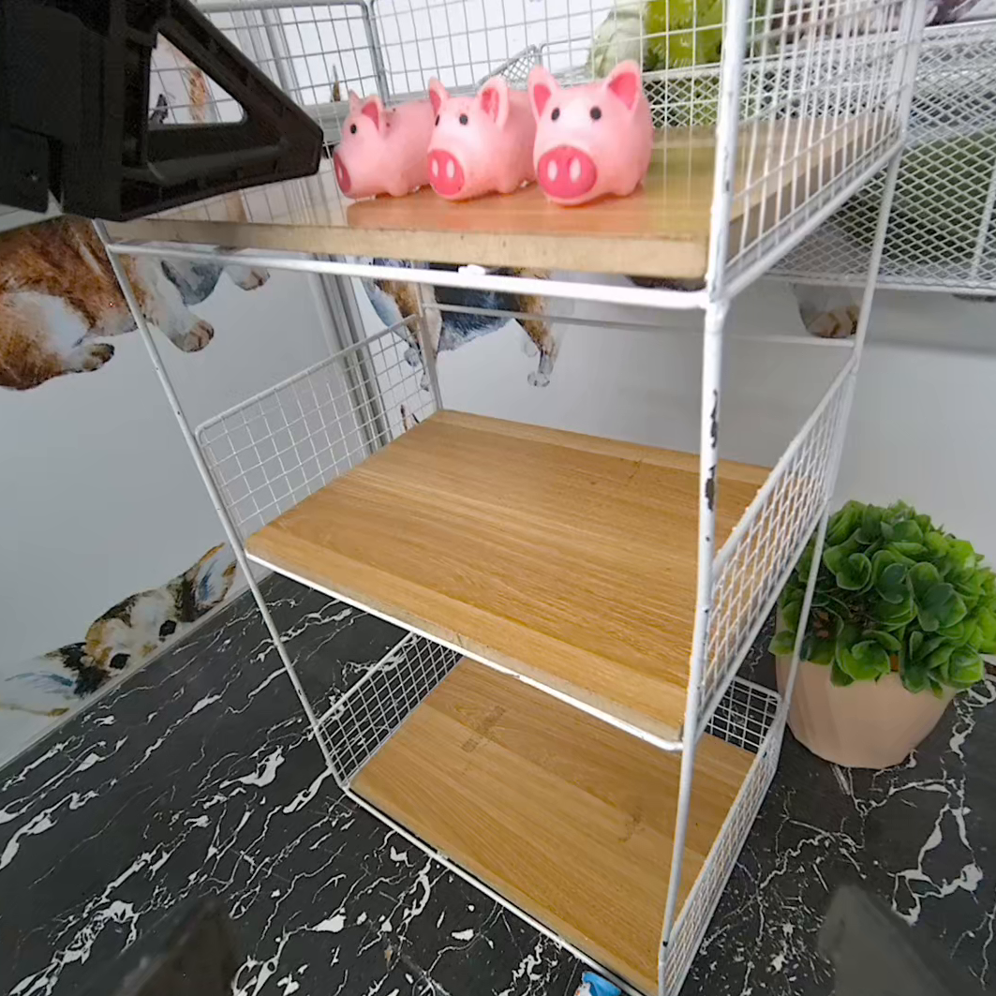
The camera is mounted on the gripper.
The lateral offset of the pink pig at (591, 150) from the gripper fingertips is 0.015 meters to the right.
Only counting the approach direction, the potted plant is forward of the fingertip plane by 0.270 meters.
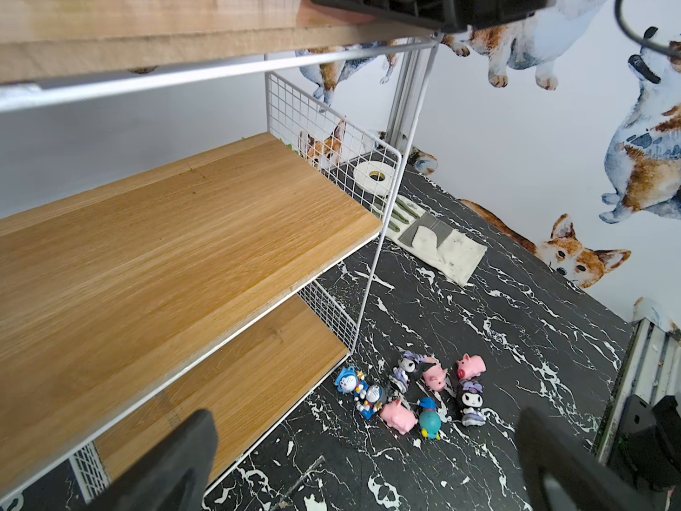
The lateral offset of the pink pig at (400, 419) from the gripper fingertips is 0.043 meters to the right.
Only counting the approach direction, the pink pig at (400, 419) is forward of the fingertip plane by 0.209 meters.
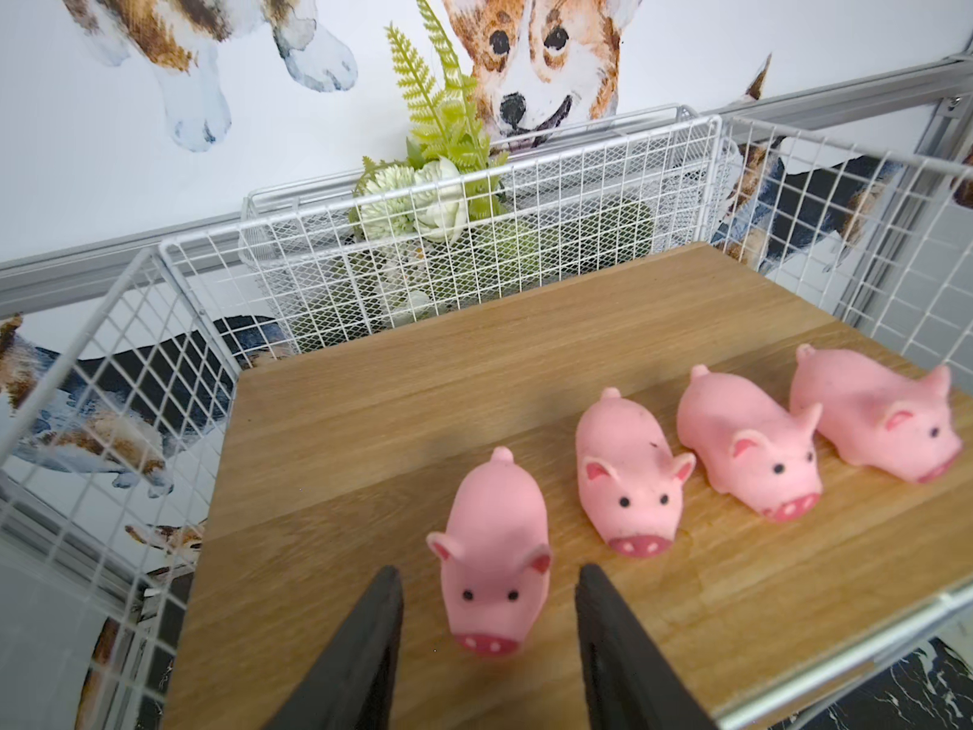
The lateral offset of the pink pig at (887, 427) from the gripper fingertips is 0.122 meters to the right.
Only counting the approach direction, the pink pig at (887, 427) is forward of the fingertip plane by 0.041 meters.
